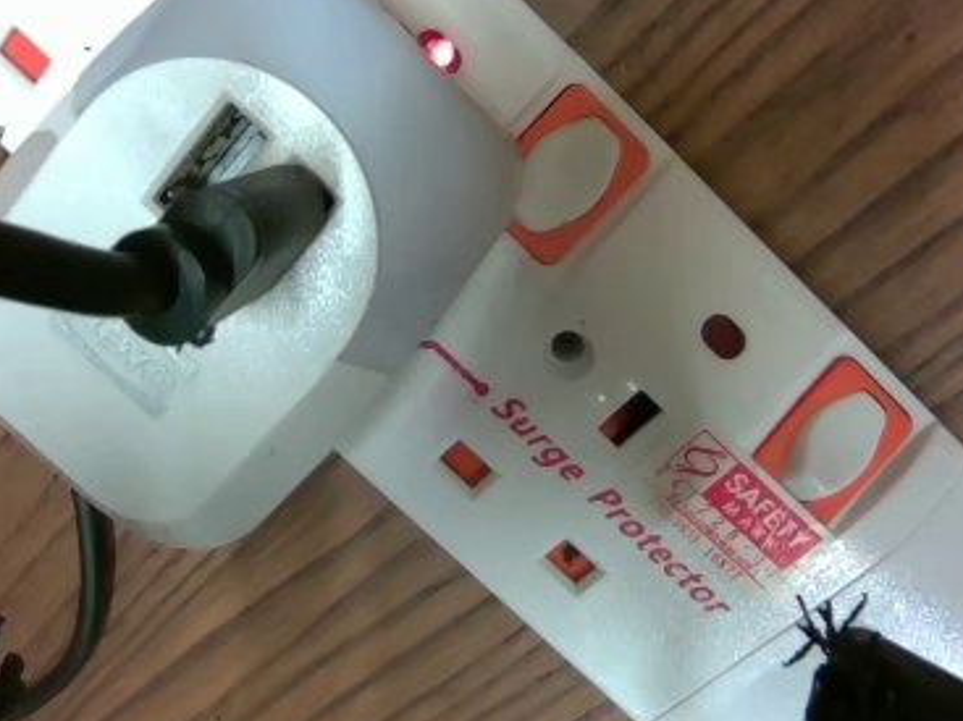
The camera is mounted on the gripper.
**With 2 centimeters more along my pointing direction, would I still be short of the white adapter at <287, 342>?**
no

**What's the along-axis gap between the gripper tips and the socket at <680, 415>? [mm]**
34 millimeters

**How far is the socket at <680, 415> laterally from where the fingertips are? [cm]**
right by 3.8 centimeters

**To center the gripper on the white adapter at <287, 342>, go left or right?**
left

